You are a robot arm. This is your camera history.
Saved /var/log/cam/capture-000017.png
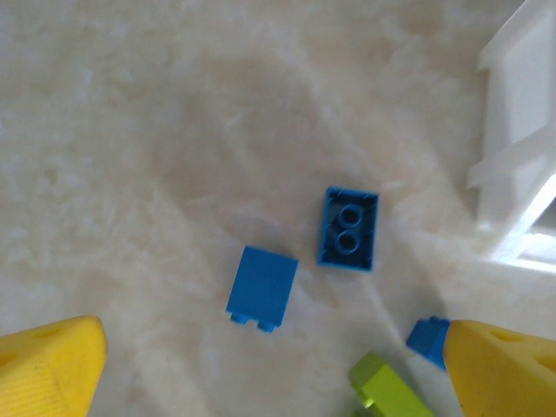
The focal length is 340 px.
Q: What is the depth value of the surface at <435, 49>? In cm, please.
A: 25.3
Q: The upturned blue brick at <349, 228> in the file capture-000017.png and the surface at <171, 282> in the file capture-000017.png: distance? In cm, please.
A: 11.9
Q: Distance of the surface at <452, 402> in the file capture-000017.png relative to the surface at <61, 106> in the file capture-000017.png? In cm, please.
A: 33.0
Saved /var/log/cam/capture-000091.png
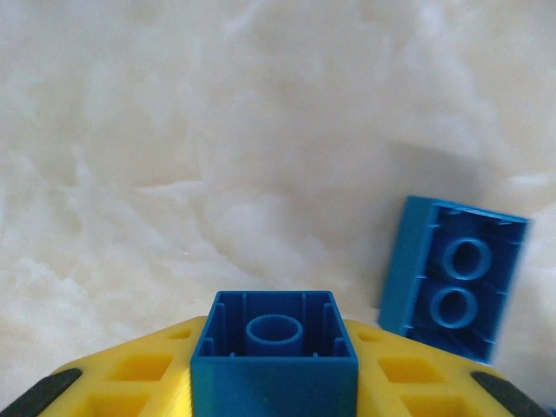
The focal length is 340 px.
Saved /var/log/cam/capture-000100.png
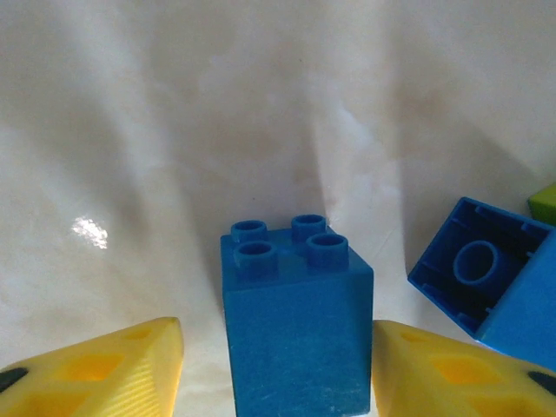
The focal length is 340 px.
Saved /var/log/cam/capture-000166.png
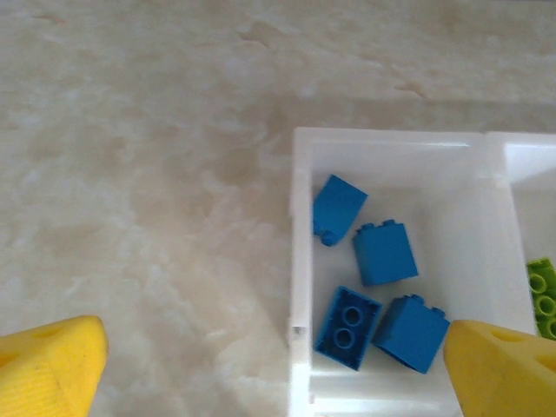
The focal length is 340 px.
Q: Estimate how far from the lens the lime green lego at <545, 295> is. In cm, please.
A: 24.7
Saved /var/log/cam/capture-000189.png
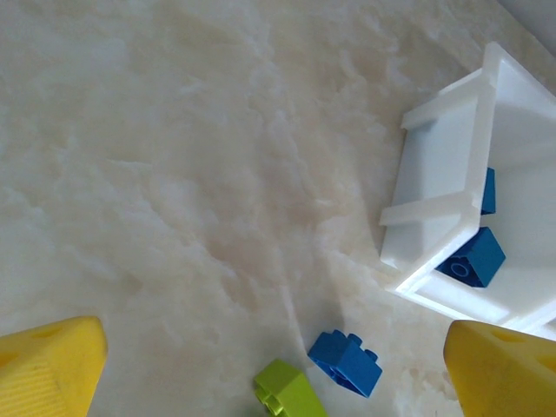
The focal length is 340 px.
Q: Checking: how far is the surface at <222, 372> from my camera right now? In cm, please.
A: 19.8
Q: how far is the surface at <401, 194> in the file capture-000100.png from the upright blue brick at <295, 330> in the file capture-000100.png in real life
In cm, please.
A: 5.3
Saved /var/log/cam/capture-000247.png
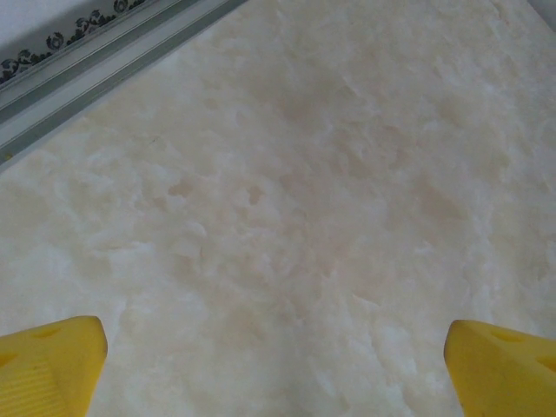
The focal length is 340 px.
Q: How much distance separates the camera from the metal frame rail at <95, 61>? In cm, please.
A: 22.3
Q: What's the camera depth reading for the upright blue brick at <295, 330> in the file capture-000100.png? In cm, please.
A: 7.5
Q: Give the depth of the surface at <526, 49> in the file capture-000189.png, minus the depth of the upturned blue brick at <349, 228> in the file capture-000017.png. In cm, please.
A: 20.4
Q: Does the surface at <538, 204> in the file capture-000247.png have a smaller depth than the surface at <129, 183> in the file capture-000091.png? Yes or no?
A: no
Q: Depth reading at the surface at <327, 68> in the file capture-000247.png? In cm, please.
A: 26.9
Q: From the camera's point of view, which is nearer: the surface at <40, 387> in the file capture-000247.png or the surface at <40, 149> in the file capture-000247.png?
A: surface at <40, 387> in the file capture-000247.png
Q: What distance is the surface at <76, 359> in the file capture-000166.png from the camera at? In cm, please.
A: 8.1
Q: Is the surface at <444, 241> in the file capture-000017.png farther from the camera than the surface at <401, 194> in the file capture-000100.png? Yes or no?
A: yes
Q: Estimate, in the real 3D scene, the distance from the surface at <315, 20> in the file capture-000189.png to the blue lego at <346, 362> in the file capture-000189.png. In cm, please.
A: 25.2
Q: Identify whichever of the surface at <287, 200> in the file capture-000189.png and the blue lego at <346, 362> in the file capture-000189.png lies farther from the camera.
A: surface at <287, 200> in the file capture-000189.png
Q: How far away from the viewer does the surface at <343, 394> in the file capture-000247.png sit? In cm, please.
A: 22.0
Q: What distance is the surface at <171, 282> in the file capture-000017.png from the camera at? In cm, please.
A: 22.2
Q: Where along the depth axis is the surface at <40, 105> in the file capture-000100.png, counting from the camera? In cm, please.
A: 8.1
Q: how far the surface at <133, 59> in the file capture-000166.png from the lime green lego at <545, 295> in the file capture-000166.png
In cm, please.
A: 40.0
